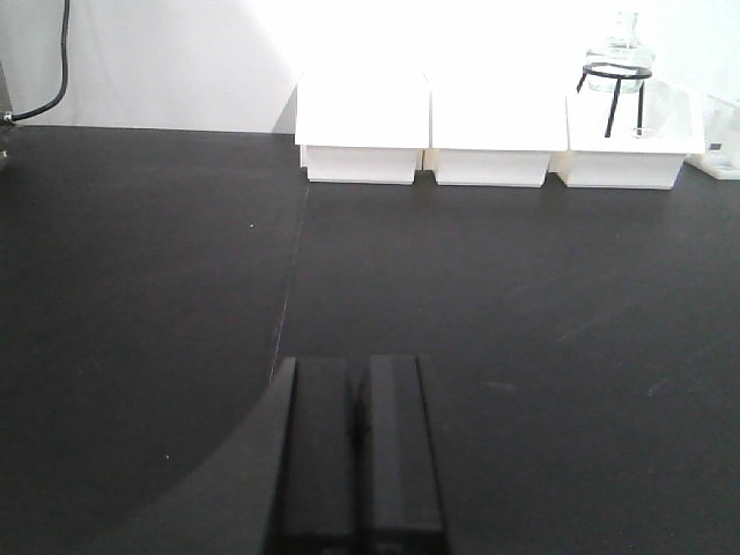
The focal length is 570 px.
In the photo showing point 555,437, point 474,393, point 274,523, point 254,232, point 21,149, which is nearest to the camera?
point 274,523

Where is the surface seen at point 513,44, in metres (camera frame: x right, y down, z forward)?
(0.226, -0.289, 0.802)

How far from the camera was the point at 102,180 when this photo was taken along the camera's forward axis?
2.161 feet

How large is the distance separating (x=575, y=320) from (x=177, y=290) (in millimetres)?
309

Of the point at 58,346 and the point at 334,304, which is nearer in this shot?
the point at 58,346

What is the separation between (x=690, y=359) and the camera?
1.287 ft

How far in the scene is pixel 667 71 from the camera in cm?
82.1

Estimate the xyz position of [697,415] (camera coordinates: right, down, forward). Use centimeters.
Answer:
(20.8, 10.0, 34.4)

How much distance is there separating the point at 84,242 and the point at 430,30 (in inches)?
20.95

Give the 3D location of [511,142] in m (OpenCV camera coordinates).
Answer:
(0.180, -0.122, 0.647)

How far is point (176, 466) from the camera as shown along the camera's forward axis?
0.985 ft

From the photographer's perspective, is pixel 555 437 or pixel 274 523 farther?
pixel 555 437

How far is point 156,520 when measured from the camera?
0.067m

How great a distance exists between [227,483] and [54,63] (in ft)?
2.880

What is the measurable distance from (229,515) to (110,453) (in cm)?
27.5

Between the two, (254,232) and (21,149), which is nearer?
(254,232)

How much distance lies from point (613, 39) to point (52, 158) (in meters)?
0.699

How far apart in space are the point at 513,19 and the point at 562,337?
1.762ft

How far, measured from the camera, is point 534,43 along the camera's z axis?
0.801 metres

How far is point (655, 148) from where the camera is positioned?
0.643 m

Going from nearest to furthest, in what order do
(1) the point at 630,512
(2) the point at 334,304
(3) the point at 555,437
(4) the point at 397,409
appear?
(4) the point at 397,409, (1) the point at 630,512, (3) the point at 555,437, (2) the point at 334,304

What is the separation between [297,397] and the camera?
0.325 feet

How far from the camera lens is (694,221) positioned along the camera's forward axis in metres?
0.605
